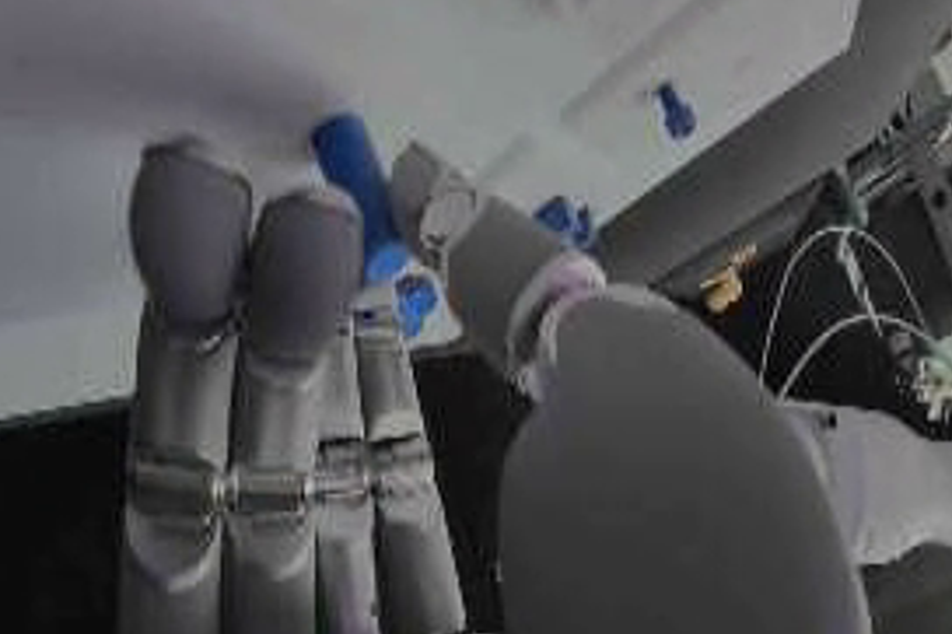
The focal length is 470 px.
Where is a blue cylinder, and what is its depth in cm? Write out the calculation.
Position in the image: (344, 152)
Edges: (333, 121), (393, 274)
Apparent size = sqrt((393 - 333)**2 + (274 - 121)**2) = 164 px
Actual size ~ 4.4 cm
Distance = focal length * actual size / apparent size = 470 * 4.4 / 164 = 12.6 cm
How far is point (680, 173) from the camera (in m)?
0.328
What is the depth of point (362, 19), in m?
0.110
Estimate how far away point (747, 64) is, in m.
0.201
